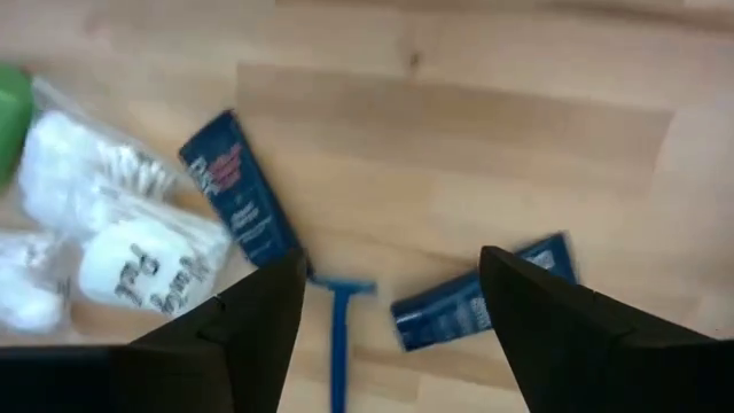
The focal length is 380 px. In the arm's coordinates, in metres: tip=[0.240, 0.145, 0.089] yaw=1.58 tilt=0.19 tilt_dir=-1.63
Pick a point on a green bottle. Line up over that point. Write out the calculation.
Green bottle: pixel (18, 114)
Spot straight below the gripper: (423, 178)
Offset right in the picture ≈ -0.229 m
Offset up in the picture ≈ 0.031 m
Picture right, in the arm's axes = (cos(yaw), sin(yaw)) = (cos(1.58), sin(1.58)) = (-0.009, 1.000)
Picture up, in the arm's axes = (-sin(yaw), cos(yaw)) = (-1.000, -0.009)
Move = offset right * picture right + offset up * picture up = -0.229 * (-0.009, 1.000) + 0.031 * (-1.000, -0.009) = (-0.029, -0.229) m
Goal = tip + move = (0.240, 0.145) + (-0.029, -0.229) = (0.211, -0.084) m
Distance to move = sqrt((-0.029)^2 + (-0.229)^2) = 0.231 m
Lined up already (within 0.02 m)? 0.231 >= 0.02, so no
